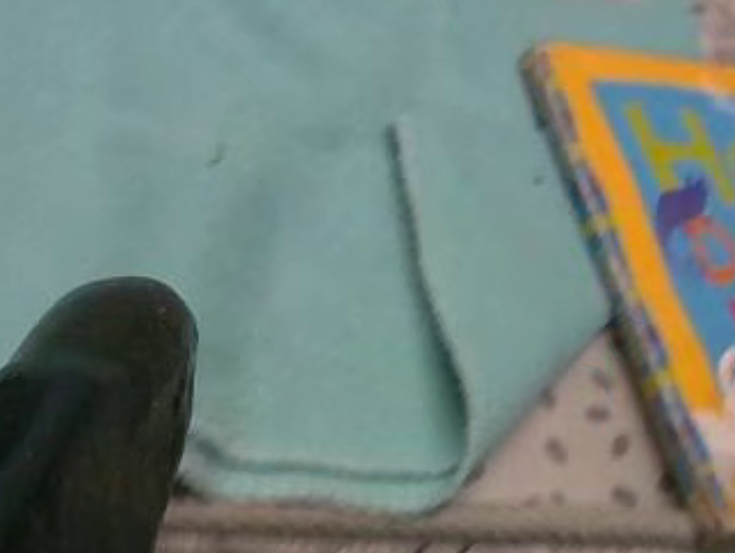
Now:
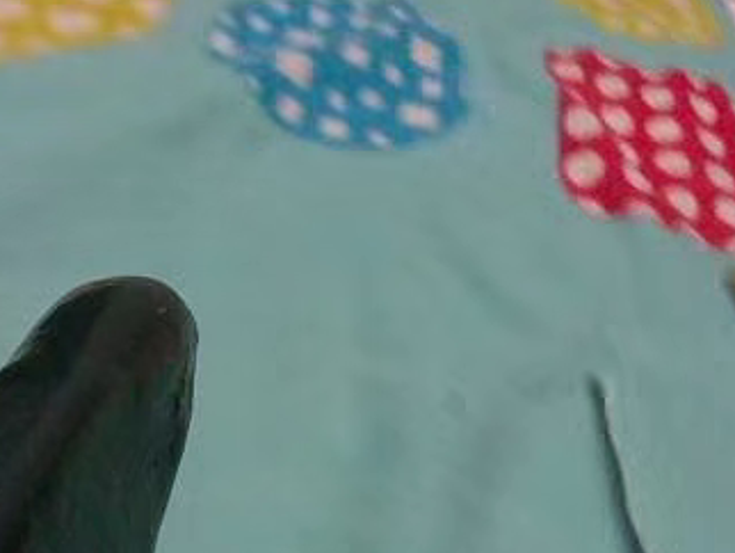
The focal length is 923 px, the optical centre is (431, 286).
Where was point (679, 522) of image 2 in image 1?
[478, 279]
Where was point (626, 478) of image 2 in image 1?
[421, 235]
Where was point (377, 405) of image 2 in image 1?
[124, 164]
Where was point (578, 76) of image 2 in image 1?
out of view
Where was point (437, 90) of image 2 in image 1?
out of view
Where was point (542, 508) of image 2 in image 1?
[320, 272]
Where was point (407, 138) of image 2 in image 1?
out of view
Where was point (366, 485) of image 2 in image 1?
[106, 257]
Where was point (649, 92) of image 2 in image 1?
out of view
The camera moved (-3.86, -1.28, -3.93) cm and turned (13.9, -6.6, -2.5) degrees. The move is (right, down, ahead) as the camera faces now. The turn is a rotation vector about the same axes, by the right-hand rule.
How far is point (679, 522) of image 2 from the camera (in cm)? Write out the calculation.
Match in image 1: (478, 279)
Lens distortion: small
With the camera's turn undone = (478, 279) rotated by (-13.9, 6.6, 2.5) degrees = (584, 513)
Disparity in x = 584 − 679 = -95 px
Pixels from centre = 584 − 431 = 153 px
Depth = (focal length × move right − pixels from centre × move ahead) / disparity = (923 × (-3.86) − 153 × (-3.93)) / (-95) = (-3562.78 − (-601.29)) / (-95) = -2961.49 / (-95) = 31.2 cm
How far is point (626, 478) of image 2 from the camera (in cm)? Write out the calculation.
Match in image 1: (421, 235)
Lens distortion: small
With the camera's turn undone = (421, 235) rotated by (-13.9, 6.6, 2.5) degrees = (526, 464)
Disparity in x = 526 − 626 = -100 px
Pixels from centre = 526 − 431 = 95 px
Depth = (focal length × move right − pixels from centre × move ahead) / disparity = (923 × (-3.86) − 95 × (-3.93)) / (-100) = (-3562.78 − (-373.35)) / (-100) = -3189.43 / (-100) = 31.9 cm
